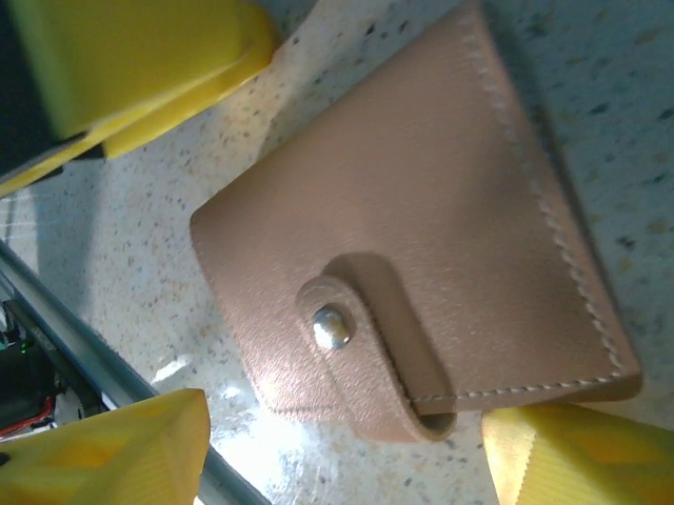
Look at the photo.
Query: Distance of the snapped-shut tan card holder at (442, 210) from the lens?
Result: I'd say 7.7 cm.
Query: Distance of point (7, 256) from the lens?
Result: I'd say 39.4 cm.
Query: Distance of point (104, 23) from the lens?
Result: I'd say 6.4 cm.
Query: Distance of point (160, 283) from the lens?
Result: I'd say 19.7 cm.
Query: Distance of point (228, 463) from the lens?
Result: I'd say 19.0 cm.
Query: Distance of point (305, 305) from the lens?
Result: I'd say 10.0 cm.
